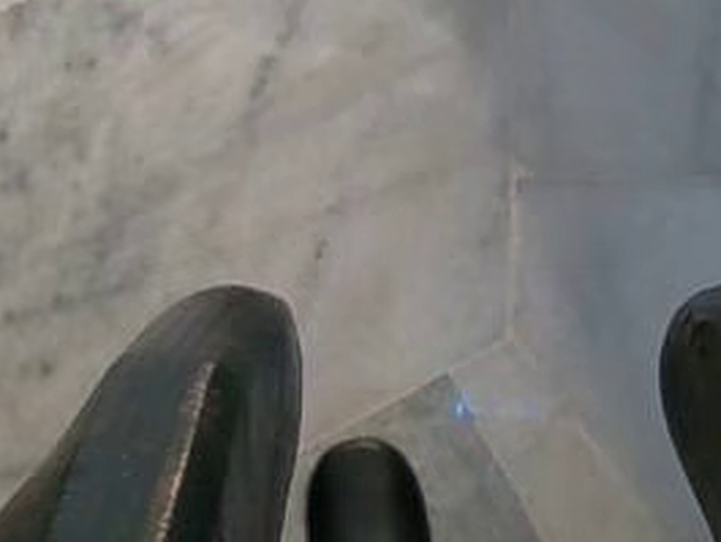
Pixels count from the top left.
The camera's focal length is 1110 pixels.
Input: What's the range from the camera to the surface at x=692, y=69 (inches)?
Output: I'd estimate 26.2 in.
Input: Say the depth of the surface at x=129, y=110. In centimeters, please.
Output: About 66.5 cm from the camera.
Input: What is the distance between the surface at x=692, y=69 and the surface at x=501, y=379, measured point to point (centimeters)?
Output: 22.3 cm or so.
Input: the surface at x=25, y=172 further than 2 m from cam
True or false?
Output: False.
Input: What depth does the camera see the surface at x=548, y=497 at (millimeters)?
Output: Estimated at 659 mm.
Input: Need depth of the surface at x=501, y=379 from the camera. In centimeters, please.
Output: The surface at x=501, y=379 sits about 66.2 cm away.
